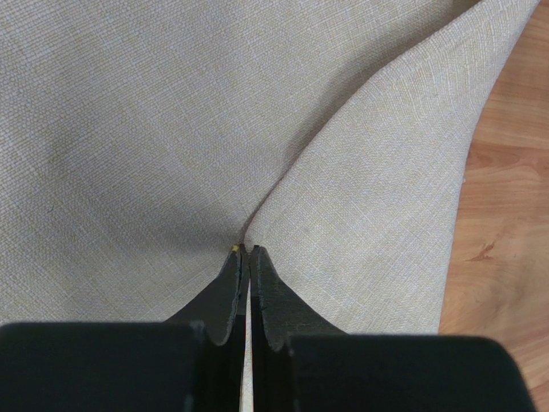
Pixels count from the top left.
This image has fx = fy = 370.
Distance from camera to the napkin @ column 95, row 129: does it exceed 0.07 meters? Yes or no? yes
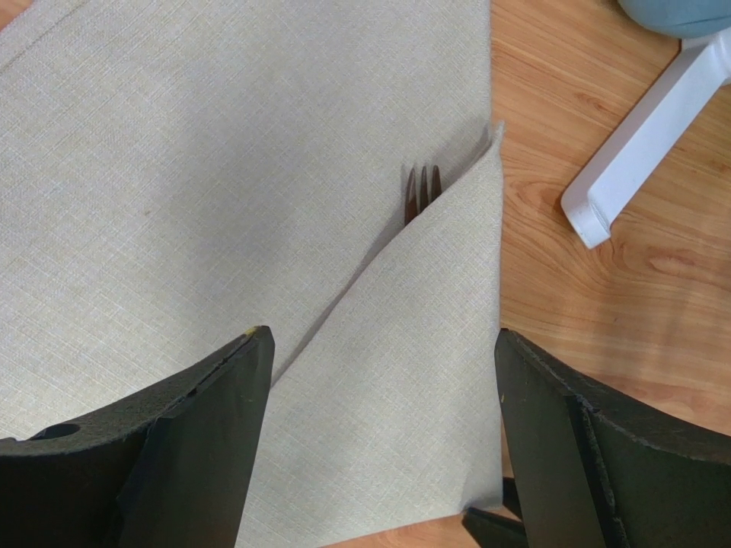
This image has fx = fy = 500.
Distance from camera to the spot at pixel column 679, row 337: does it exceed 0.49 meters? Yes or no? no
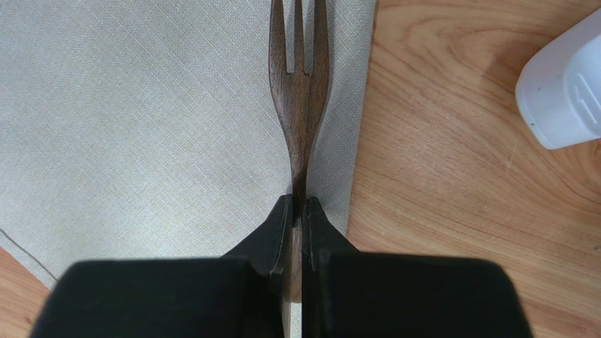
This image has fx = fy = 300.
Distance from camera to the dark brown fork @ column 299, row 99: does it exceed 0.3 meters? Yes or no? no
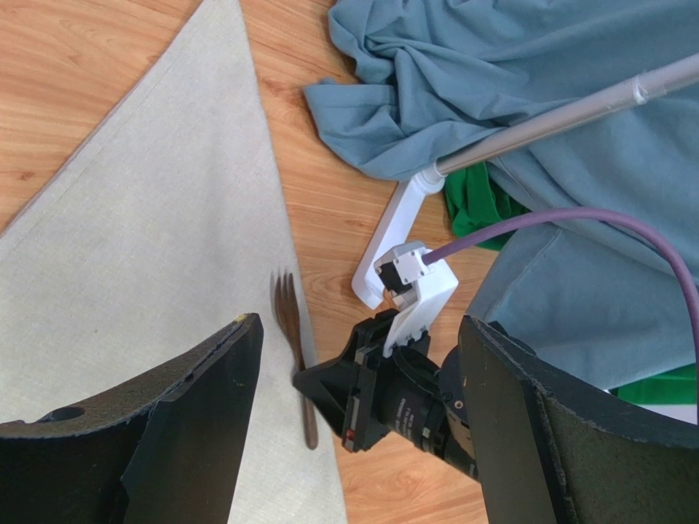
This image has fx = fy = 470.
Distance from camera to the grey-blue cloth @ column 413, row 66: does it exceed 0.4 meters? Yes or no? yes
